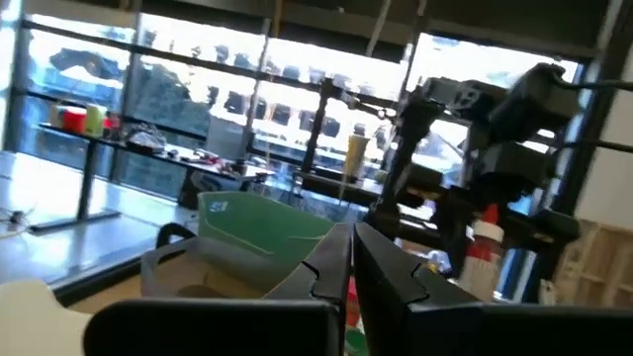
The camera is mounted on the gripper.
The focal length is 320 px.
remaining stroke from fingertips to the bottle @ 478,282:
15.3 cm.
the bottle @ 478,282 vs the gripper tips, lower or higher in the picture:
Lower.
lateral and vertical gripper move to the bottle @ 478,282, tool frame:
Right: 13.9 cm, down: 13.6 cm.
